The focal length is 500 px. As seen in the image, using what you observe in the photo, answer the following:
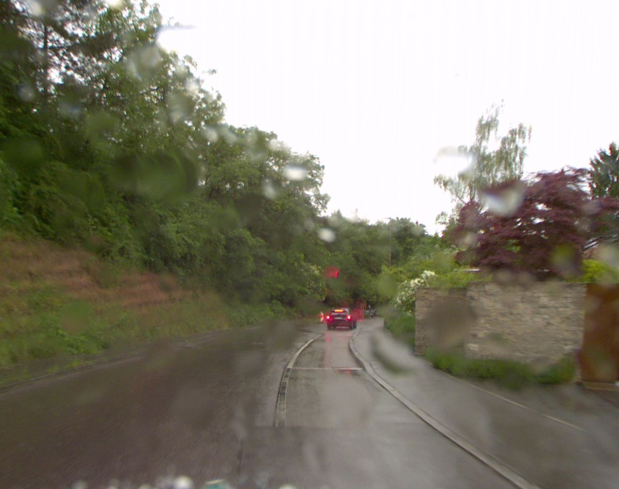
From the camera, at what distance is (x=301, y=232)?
65550mm

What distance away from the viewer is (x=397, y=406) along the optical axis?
7.77m

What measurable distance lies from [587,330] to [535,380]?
1.48 meters

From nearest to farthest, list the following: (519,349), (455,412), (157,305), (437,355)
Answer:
(455,412), (519,349), (437,355), (157,305)

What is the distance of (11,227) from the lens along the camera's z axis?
14908 mm

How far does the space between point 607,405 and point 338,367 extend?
6454 mm

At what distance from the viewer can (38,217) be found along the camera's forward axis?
1641cm

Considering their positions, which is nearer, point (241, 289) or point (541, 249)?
point (541, 249)

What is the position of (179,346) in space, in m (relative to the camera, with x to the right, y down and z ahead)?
(-5.35, 4.09, 19.25)

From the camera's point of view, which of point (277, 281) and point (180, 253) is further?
point (277, 281)

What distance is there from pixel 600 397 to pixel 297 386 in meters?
5.21

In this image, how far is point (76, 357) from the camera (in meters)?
13.2

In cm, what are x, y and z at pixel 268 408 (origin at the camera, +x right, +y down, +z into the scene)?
(-67, 251, 741)

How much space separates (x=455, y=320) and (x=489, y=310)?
161 inches

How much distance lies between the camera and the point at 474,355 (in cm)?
1130

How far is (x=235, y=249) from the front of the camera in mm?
35404

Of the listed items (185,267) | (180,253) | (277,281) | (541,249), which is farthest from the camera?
(277,281)

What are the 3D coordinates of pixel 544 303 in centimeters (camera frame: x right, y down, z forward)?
(482, 129, 1113)

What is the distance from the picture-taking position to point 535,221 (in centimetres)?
1201

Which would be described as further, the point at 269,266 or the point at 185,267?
the point at 269,266

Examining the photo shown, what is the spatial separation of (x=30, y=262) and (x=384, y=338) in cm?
1551

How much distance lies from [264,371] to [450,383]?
171 inches

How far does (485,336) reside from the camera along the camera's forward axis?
37.4 ft
